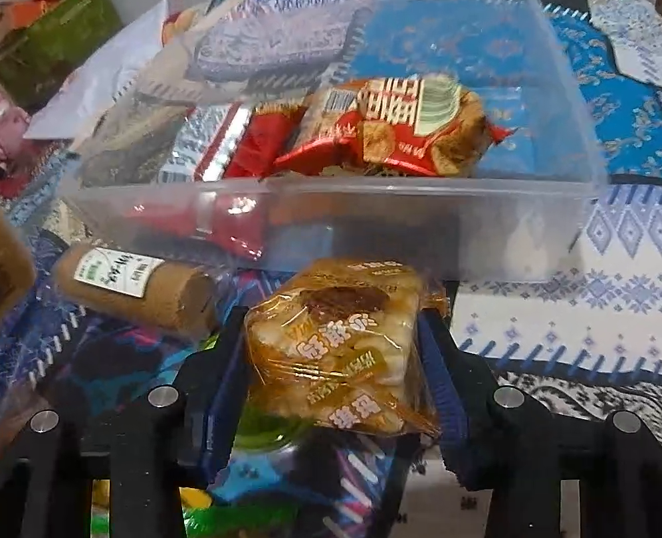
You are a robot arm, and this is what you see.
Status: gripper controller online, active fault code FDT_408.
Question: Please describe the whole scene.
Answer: A dark two-fingered gripper holds a wrapped snack in a clear and golden packet. Behind it is a clear plastic container with red and silver snack packets inside, and a brown cylindrical item with a white label lies to the left. Everything rests on brightly patterned fabric in blue, white and black.

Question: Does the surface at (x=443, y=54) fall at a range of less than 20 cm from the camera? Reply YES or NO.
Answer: NO

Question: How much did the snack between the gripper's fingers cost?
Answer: The photo doesn't show its price, so I can't tell.

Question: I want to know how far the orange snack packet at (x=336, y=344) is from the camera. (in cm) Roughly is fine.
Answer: About 10 cm.

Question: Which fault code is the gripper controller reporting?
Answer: The active fault code is FDT_408.

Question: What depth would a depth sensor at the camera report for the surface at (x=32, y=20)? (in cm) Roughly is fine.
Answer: It's 96 cm away.

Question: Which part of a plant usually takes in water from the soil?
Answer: The roots.

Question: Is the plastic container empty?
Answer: No, there are snack packets in it.

